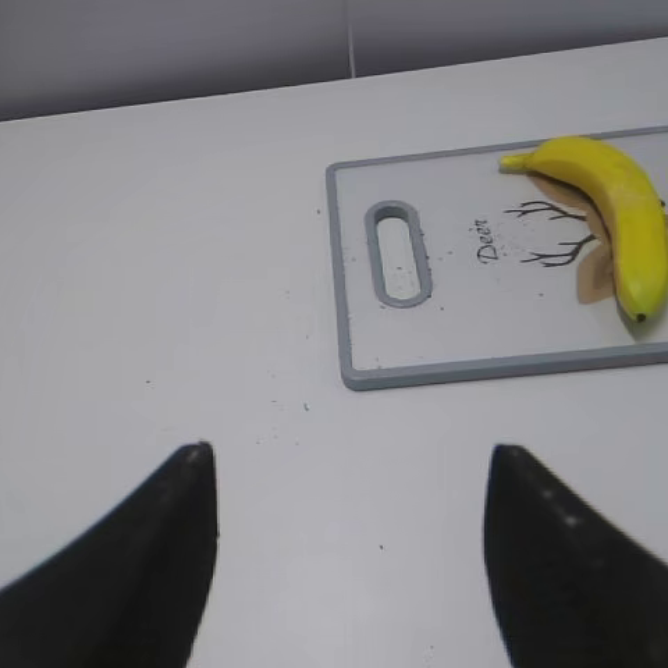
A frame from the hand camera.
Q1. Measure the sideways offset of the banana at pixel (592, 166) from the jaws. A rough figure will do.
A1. Right 0.18 m

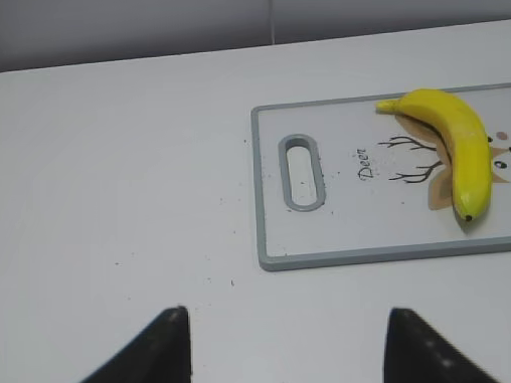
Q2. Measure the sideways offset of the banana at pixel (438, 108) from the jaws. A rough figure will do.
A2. Right 0.16 m

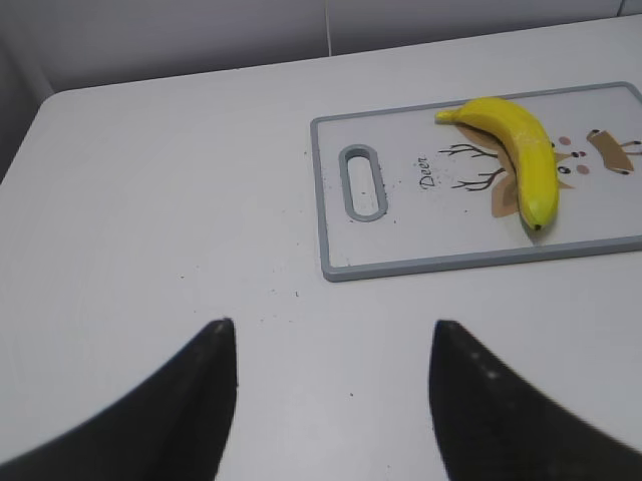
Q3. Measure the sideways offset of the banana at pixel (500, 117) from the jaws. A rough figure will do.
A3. Right 0.17 m

